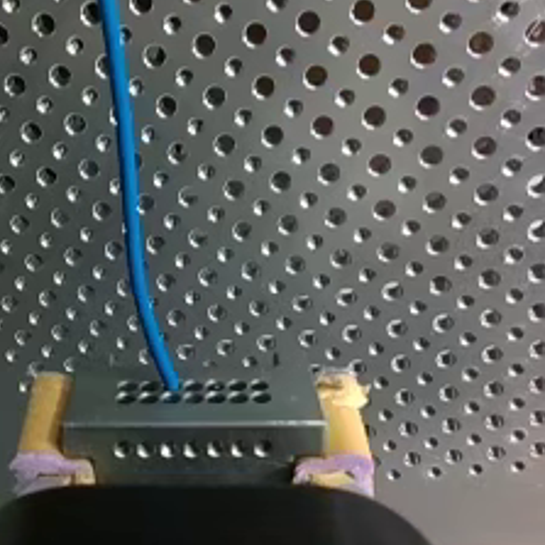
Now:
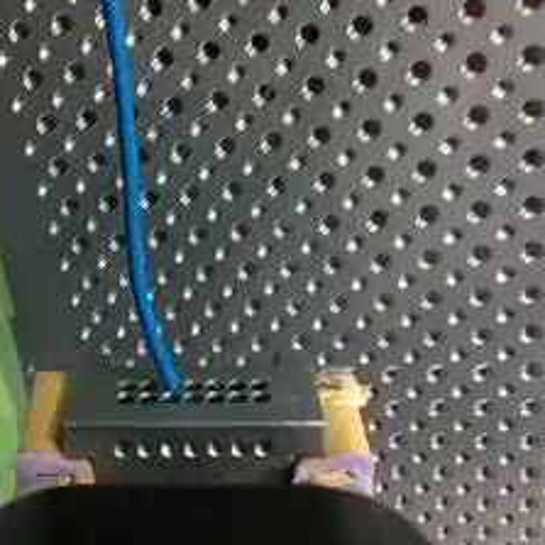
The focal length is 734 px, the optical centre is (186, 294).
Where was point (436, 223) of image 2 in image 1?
[333, 143]
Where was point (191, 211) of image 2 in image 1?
[79, 149]
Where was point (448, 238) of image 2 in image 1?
[347, 159]
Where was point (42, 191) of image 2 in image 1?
out of view
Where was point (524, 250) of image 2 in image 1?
[424, 166]
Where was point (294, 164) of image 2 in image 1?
[182, 90]
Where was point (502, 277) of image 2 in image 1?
[404, 196]
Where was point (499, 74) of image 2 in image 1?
out of view
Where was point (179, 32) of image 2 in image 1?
out of view
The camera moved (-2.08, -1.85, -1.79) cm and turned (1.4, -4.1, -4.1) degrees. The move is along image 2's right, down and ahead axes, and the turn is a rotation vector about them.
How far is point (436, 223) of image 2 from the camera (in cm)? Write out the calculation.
Same point in image 1: (333, 143)
Lens distortion: small
With the camera's turn undone = (333, 143) rotated by (-1.4, 4.1, 4.1) degrees = (398, 172)
Parallax in y = 172 - 223 = -51 px
Pixels from centre = 172 - 294 = -122 px
Depth = (focal length * move down - pixels from centre * move ahead) / parallax = (734 * (-1.85) - (-122) * (-1.79)) / (-51) = (-1357.9 - 218.38) / (-51) = -1576.28 / (-51) = 30.9 cm
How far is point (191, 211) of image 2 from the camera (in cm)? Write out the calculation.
Same point in image 1: (79, 149)
Lens distortion: small
With the camera's turn undone = (79, 149) rotated by (-1.4, 4.1, 4.1) degrees = (142, 163)
Parallax in x = 142 - 191 = -49 px
Pixels from centre = 142 - 186 = -44 px
Depth = (focal length * move right - pixels from centre * move ahead) / parallax = (734 * (-2.08) - (-44) * (-1.79)) / (-49) = (-1526.72 - 78.76) / (-49) = -1605.48 / (-49) = 32.8 cm
